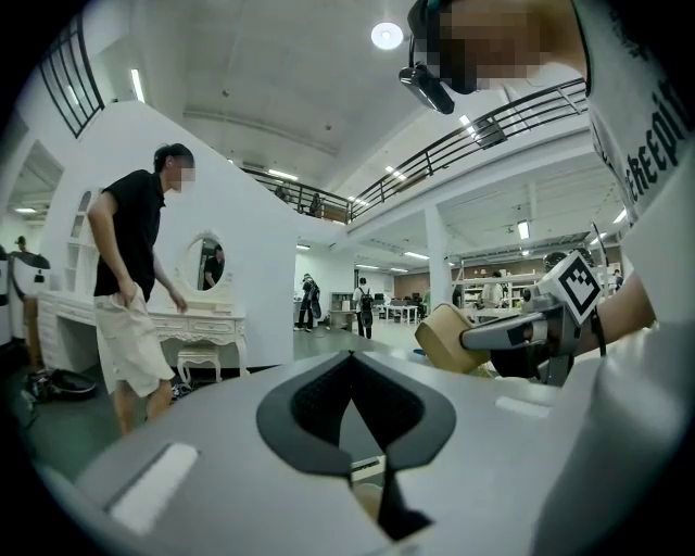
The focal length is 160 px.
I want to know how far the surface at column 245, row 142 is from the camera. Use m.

4.033

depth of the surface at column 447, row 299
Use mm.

2046

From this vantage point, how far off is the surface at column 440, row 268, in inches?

82.6

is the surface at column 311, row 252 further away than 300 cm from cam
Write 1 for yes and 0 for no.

1

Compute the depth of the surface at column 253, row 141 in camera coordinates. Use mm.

4062

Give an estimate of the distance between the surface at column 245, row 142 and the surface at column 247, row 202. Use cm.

473.5

